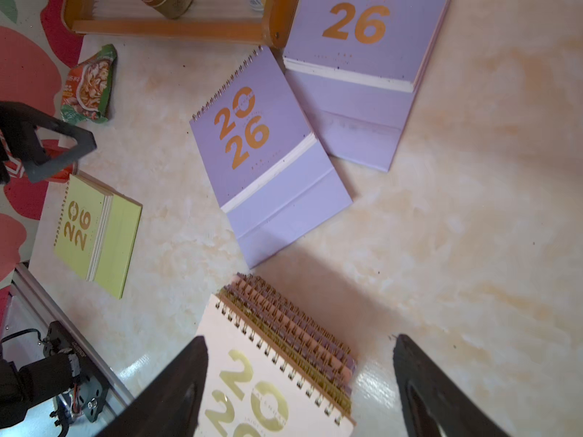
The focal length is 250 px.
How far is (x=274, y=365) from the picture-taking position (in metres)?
0.20

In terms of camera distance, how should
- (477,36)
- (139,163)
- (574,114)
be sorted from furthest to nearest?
(139,163) > (477,36) > (574,114)

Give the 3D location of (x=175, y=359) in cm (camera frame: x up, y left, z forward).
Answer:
(-4.3, 3.8, 8.3)

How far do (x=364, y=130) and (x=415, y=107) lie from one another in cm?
5.0

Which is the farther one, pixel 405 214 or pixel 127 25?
pixel 127 25

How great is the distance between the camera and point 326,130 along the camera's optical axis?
0.27 metres

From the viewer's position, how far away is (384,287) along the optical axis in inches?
9.43

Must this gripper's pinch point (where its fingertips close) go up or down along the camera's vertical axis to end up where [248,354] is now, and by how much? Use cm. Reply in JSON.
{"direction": "down", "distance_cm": 5.8}

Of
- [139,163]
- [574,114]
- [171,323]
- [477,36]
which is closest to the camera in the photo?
[574,114]

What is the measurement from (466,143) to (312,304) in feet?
0.68

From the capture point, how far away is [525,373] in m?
0.19

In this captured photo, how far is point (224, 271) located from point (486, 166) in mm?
302

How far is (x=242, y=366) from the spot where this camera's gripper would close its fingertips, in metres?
0.14

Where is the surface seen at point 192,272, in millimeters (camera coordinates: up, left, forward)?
(-70, 139, 351)

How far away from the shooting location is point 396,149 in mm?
236

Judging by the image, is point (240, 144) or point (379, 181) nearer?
point (379, 181)

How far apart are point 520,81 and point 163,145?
0.43 meters

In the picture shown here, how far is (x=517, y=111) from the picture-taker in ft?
0.65

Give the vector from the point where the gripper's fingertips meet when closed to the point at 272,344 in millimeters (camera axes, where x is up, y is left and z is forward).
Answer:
(-49, 19, 108)

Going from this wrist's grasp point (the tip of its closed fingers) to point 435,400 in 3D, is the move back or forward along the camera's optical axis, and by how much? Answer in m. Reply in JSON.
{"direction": "back", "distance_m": 0.023}

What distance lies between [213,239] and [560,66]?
38.0cm

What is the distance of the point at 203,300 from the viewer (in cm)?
34.0

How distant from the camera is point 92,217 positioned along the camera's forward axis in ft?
1.47

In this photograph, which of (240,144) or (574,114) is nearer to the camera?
(574,114)

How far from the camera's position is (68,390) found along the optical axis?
17.76 inches

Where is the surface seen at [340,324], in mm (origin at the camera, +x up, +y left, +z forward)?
(-103, -52, 258)

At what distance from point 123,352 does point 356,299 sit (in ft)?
1.31
